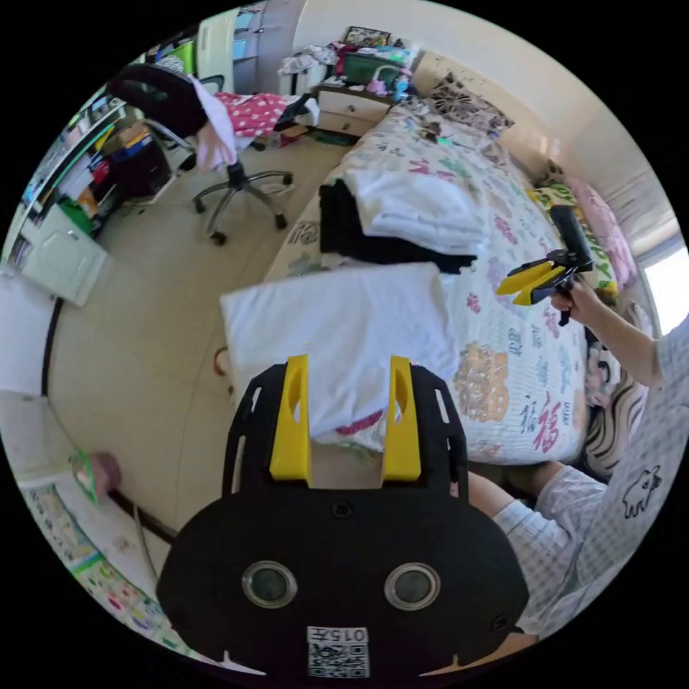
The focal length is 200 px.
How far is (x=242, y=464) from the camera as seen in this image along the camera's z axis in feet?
0.200

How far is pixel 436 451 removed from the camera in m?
0.066

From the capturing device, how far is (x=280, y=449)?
6.7 cm

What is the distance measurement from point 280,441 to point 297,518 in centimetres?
3.1

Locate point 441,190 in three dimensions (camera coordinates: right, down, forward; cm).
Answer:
(16.7, -29.1, 27.0)

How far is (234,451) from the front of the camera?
65 mm

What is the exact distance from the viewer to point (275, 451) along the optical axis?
0.067 metres

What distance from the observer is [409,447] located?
6.8 cm

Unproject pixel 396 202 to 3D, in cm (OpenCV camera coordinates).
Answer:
(6.9, -21.4, 23.8)

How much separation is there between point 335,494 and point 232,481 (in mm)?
39

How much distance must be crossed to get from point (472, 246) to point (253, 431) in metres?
0.435

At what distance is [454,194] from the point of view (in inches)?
11.20

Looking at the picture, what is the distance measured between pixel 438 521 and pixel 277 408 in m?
0.073

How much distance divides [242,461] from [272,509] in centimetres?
2.5

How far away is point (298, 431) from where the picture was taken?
2.91 inches

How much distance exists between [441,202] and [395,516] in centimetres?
39.7

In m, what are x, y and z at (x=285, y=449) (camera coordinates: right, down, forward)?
(-0.023, 0.036, 0.067)

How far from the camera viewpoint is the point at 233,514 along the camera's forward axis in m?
0.041
